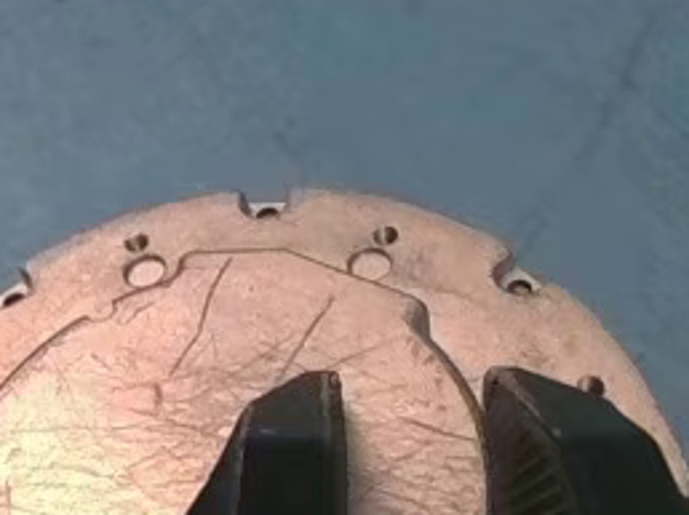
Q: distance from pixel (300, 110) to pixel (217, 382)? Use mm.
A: 113 millimeters
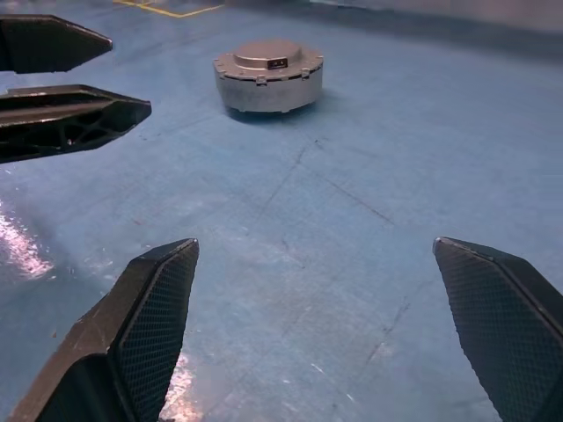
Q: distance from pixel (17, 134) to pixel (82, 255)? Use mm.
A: 95 millimeters
